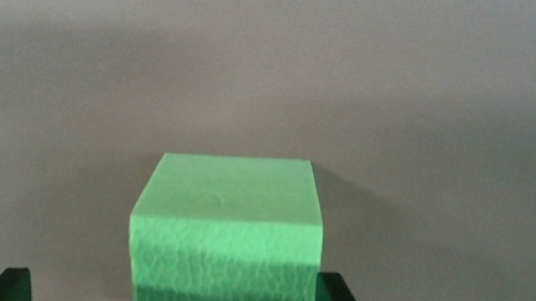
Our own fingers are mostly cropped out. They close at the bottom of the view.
Input: tool tip to the green block at (227, 229), distance please
No need to be exact.
Output: 43 mm
